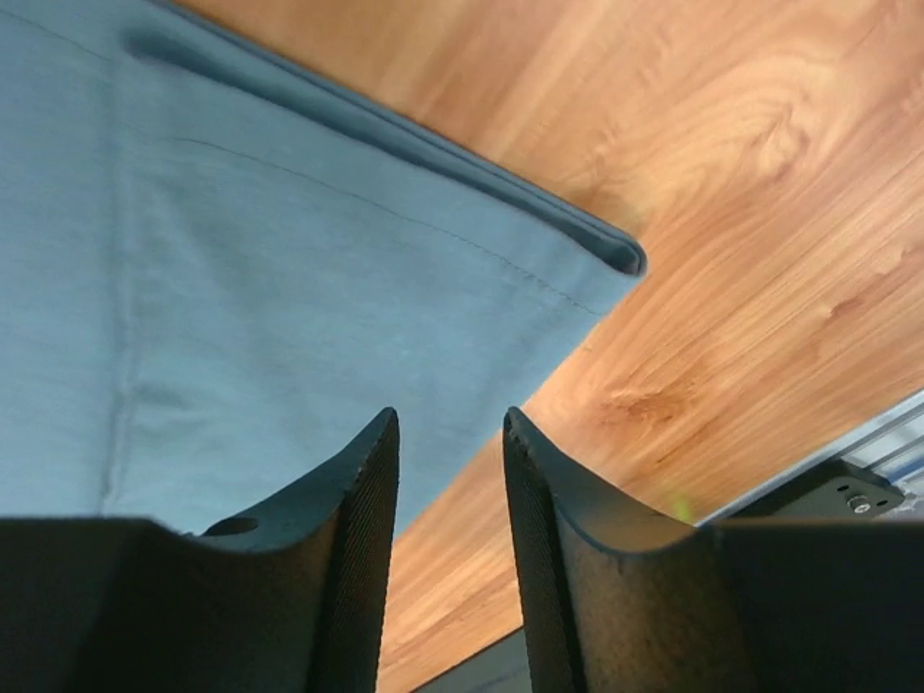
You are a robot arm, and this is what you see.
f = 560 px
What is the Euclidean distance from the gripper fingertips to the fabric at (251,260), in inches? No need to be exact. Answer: I'd put it at 3 inches.
